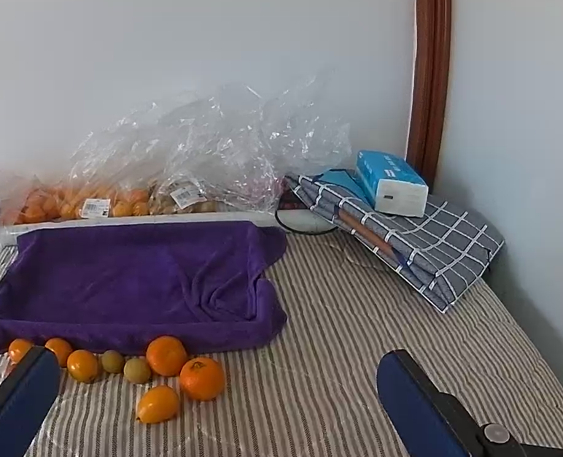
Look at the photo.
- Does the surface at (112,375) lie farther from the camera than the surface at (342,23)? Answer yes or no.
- No
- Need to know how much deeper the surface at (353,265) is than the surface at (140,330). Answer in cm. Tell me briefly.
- Roughly 17.3 centimetres.
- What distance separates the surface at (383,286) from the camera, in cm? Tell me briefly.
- Roughly 49.4 centimetres from the viewpoint.
